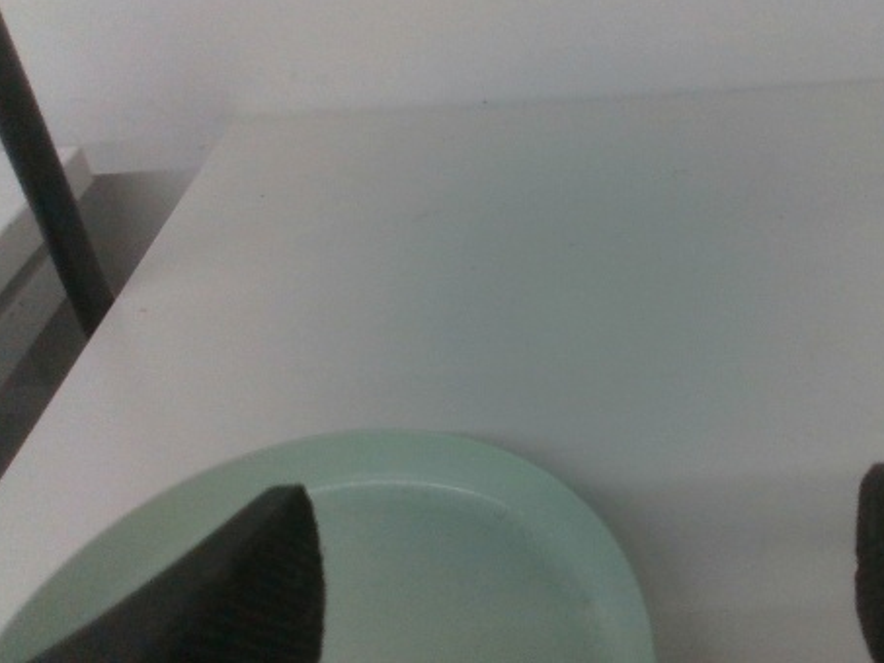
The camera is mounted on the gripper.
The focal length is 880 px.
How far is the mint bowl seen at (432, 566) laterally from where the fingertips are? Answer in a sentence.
It comes to 1.9 inches left.
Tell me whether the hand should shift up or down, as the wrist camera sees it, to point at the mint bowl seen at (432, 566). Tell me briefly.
In the picture, down.
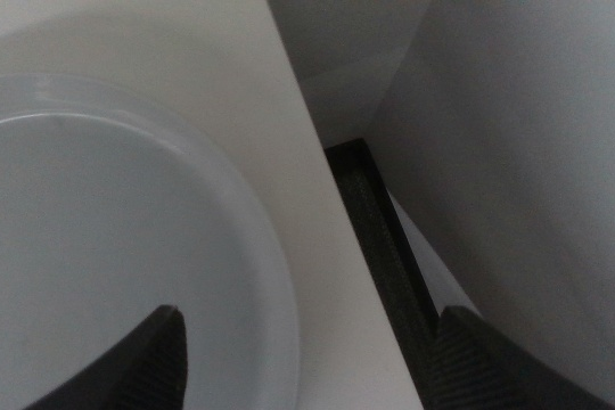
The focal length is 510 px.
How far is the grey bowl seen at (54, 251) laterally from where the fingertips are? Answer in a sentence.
It comes to 3.7 inches left.
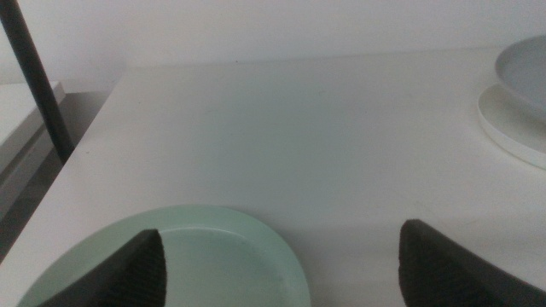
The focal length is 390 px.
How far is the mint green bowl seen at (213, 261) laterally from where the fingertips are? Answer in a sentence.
It comes to 1.9 inches left.
